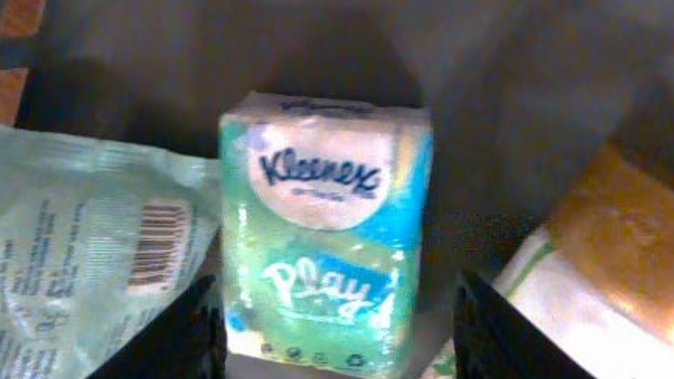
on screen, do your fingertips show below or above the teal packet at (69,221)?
below

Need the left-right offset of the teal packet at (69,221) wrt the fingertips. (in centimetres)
left by 7.1 cm

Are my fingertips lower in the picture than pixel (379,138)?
yes

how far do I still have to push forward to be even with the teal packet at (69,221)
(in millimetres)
36 mm

